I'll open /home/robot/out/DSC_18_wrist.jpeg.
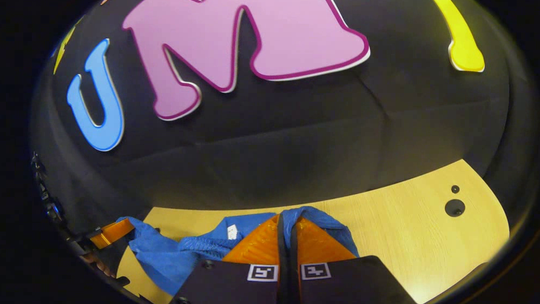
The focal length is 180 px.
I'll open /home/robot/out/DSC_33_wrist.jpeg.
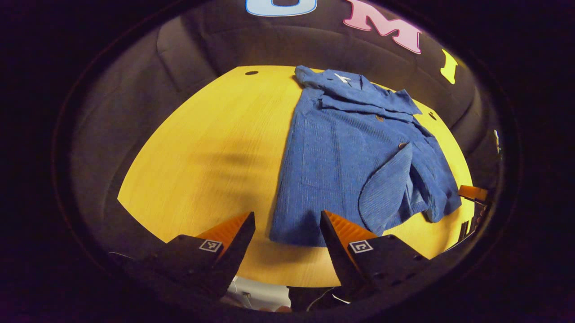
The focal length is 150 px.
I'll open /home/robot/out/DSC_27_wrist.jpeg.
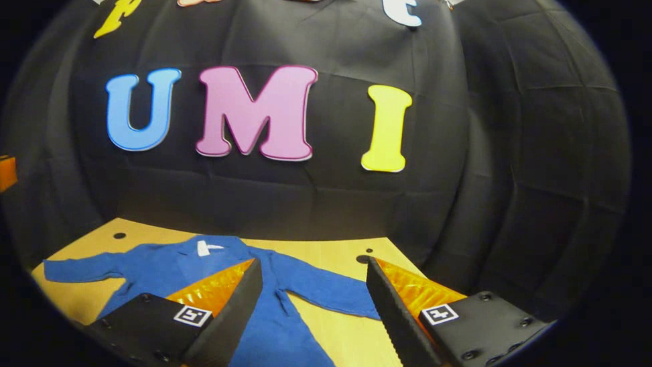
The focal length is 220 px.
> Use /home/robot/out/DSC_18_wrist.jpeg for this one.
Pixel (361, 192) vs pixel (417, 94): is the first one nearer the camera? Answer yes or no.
no
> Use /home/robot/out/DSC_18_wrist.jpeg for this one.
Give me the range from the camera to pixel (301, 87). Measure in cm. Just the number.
22.5
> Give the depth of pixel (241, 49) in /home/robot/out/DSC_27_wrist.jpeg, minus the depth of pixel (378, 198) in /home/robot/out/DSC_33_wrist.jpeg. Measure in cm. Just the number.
32.5
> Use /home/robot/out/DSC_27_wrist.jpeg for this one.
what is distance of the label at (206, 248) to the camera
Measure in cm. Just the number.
55.2
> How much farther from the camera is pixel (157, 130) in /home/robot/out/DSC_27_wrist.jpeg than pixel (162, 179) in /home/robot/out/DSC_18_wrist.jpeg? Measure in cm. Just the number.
11.2
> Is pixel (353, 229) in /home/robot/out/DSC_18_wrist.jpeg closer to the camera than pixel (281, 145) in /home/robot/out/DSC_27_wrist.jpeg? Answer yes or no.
yes
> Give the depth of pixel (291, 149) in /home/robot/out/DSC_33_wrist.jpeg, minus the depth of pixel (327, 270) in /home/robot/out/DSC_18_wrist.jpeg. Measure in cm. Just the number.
17.1
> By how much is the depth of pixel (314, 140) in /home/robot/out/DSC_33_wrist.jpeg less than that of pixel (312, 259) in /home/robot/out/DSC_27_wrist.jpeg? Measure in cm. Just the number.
37.0
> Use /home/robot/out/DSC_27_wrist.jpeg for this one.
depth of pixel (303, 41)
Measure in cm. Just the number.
53.9
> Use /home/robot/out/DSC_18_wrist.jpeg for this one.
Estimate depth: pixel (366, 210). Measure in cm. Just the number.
31.4
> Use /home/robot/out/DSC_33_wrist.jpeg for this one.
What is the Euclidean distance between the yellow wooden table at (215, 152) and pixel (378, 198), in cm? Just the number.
28.2
